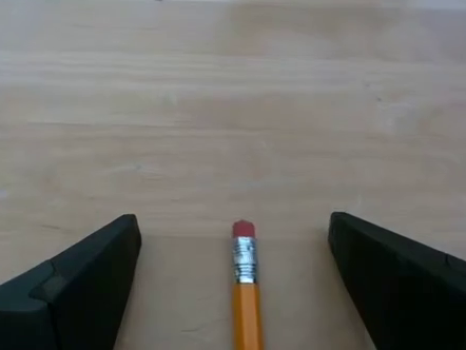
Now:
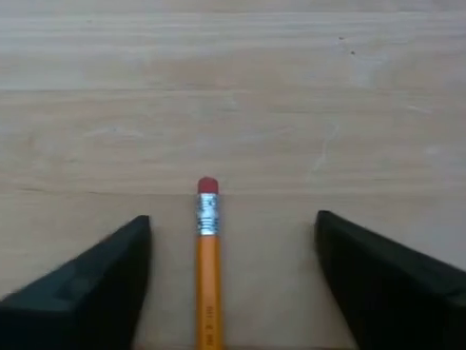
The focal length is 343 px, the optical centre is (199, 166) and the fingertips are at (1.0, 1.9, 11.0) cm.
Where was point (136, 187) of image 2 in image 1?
[162, 227]
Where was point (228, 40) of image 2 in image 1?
[253, 82]
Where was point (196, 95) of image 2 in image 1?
[223, 135]
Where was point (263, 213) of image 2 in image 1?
[298, 262]
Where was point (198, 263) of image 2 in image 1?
[238, 311]
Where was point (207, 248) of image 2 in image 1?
[247, 297]
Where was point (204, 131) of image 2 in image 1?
[232, 171]
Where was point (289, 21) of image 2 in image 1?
[313, 66]
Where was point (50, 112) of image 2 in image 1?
[72, 146]
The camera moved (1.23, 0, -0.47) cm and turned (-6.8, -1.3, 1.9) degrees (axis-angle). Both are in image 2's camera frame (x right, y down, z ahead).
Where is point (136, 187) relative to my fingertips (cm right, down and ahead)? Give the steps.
Same point in image 1: (162, 227)
Lens distortion: small
With the camera's turn undone = (162, 227) rotated by (6.8, 1.3, -1.9) degrees = (172, 187)
Parallax in x = 172 - 136 = 36 px
Pixels from centre = 172 - 199 = -27 px
Depth = (focal length * move right - pixels from centre * move ahead) / parallax = (343 * 1.23 - (-27) * (-0.47)) / 36 = (421.89 - 12.69) / 36 = 409.2 / 36 = 11.4 cm
Right of the camera = (x - centre x) * depth / focal length = (136 - 199) * 11.4 / 343 = -2.1 cm
Down from the camera = (y - centre y) * depth / focal length = (187 - 166) * 11.4 / 343 = 0.7 cm
Offset = (right, down, depth) - fingertips = (-2.1, 0.7, 11.4) - (1.0, 1.9, 11.0) = (-3.1, -1.2, 0.4) cm
Would the fingertips close on that exact spot? maybe
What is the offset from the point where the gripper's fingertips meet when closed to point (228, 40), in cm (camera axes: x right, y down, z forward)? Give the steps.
Same point in image 1: (253, 82)
Lens distortion: small
With the camera's turn undone = (253, 82) rotated by (6.8, 1.3, -1.9) degrees = (260, 35)
Parallax in x = 260 - 228 = 32 px
Pixels from centre = 260 - 199 = 61 px
Depth = (focal length * move right - pixels from centre * move ahead) / parallax = (343 * 1.23 - 61 * (-0.47)) / 32 = (421.89 - (-28.67)) / 32 = 450.56 / 32 = 14.1 cm
Right of the camera = (x - centre x) * depth / focal length = (228 - 199) * 14.1 / 343 = 1.2 cm
Down from the camera = (y - centre y) * depth / focal length = (40 - 166) * 14.1 / 343 = -5.2 cm
Offset = (right, down, depth) - fingertips = (1.2, -5.2, 14.1) - (1.0, 1.9, 11.0) = (0.2, -7.1, 3.1) cm
Would the fingertips close on that exact spot? no
